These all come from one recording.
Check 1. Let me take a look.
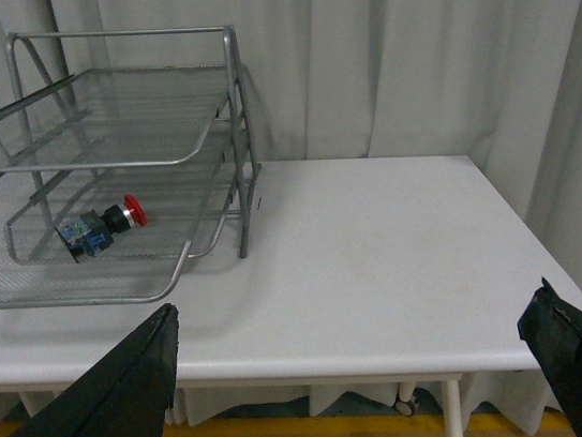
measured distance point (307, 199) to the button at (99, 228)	29.6 cm
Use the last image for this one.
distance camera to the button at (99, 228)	46.4 cm
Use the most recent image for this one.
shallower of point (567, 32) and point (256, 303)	Point (256, 303)
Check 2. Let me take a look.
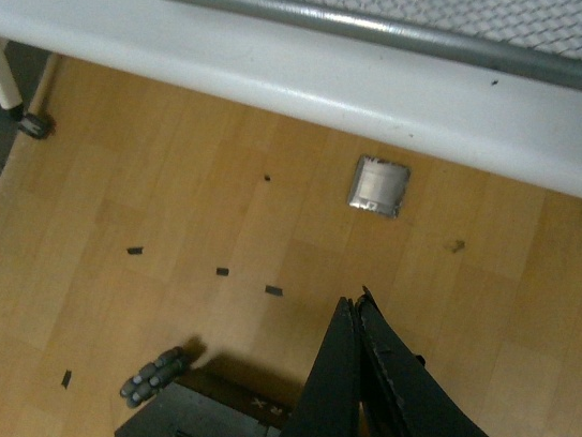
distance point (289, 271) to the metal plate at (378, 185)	26.9 cm
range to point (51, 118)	104.9 cm
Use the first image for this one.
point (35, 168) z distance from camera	41.4 cm
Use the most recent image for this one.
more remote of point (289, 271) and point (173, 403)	Point (289, 271)
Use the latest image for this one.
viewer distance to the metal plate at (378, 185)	92.5 cm
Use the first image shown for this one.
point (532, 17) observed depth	60.4 cm
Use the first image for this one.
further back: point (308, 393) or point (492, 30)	Point (308, 393)
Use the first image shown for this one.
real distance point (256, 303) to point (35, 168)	25.8 cm
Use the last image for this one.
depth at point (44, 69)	104.9 cm
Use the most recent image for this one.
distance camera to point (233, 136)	98.4 cm
